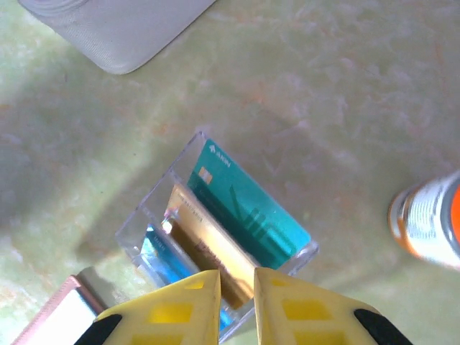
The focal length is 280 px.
10 cm forward along the gripper axis — would that still leave it short of the teal credit card near (x=254, y=219)? Yes or no?
No
How far should you strafe to line up with the teal credit card near (x=254, y=219)?
1.2 cm right
